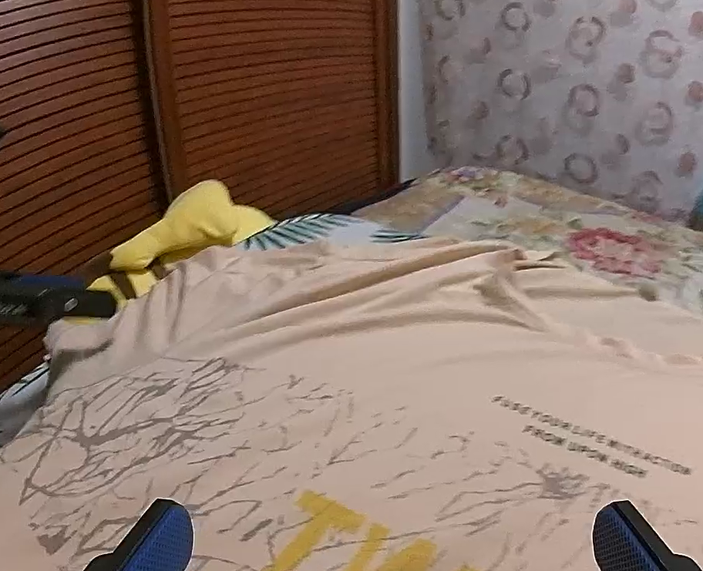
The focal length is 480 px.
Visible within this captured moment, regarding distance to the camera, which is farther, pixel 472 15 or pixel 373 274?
pixel 472 15

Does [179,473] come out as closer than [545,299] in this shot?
Yes

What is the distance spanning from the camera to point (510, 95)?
1978 millimetres

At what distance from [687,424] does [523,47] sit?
2.03 meters

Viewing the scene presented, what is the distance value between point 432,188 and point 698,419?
3.881 ft

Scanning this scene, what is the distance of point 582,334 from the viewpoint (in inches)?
12.44

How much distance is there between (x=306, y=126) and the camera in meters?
1.15

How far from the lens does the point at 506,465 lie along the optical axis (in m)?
0.22

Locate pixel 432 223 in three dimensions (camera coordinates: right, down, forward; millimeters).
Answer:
(193, -152, 1162)

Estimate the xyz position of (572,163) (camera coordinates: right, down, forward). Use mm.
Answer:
(933, -560, 1915)

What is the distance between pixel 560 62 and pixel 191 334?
1986mm

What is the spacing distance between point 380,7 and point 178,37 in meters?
0.67

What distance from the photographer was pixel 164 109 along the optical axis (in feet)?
2.70

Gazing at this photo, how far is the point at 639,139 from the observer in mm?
1684

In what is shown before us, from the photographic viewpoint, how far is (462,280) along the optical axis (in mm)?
379

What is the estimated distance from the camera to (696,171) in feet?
5.14

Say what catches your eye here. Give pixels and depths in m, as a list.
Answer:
- floral bed (630, 260): 1.016 m

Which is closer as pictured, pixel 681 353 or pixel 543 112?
pixel 681 353
